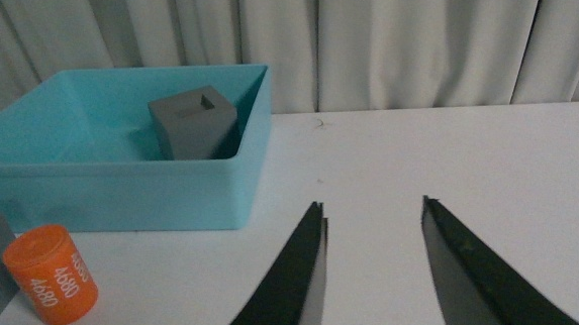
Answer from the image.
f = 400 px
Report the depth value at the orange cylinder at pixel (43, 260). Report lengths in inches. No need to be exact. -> 13
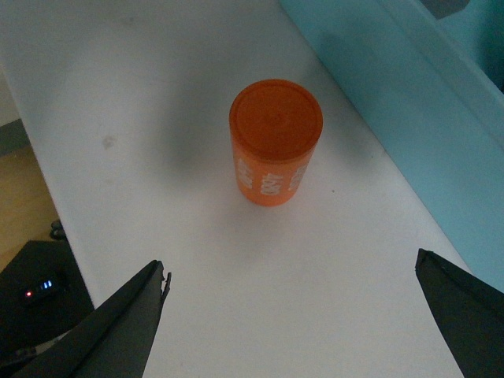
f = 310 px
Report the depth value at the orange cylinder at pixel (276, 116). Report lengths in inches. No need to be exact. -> 6
